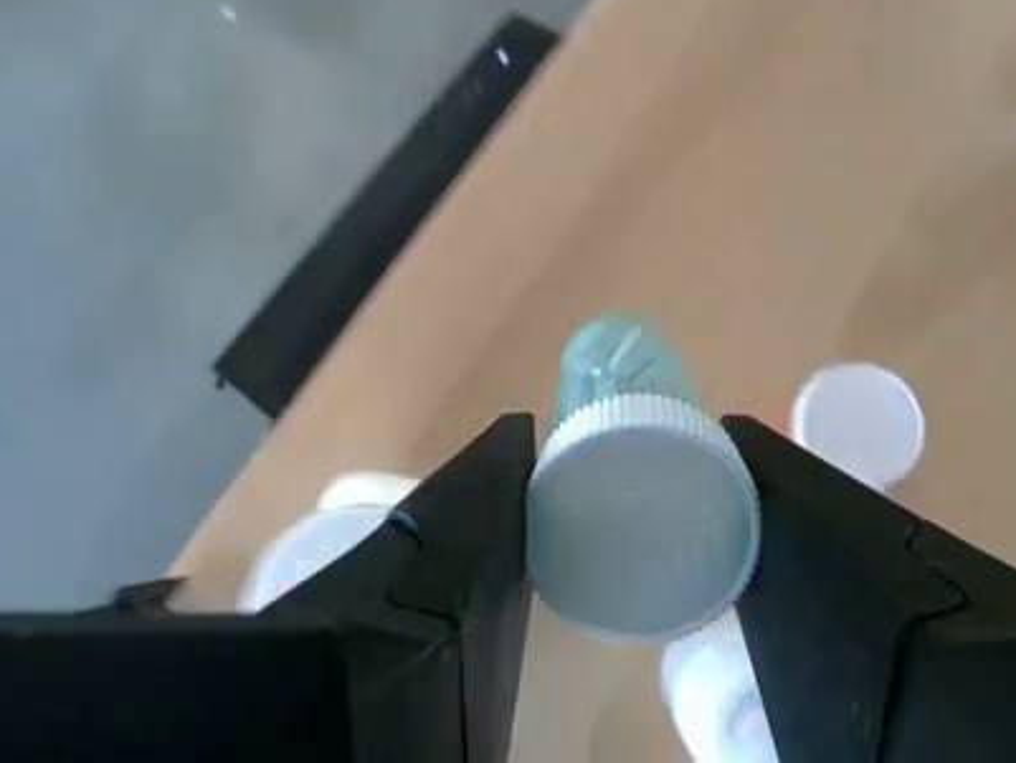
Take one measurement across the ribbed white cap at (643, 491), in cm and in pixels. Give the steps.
Physical size ≈ 2.7 cm
Edge pixels: (643, 394), (643, 640)
Size in the image = 640 − 394 = 246 px
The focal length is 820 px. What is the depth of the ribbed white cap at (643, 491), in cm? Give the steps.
Depth = focal length × physical size ÷ size in the image = 820 × 2.7 ÷ 246 = 9.0 cm
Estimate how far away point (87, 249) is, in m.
1.31
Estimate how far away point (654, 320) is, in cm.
24.1
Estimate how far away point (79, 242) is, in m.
1.31
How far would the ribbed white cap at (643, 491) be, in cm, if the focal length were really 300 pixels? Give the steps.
Depth = focal length × physical size ÷ size in the image = 300 × 2.7 ÷ 246 = 3.3 cm
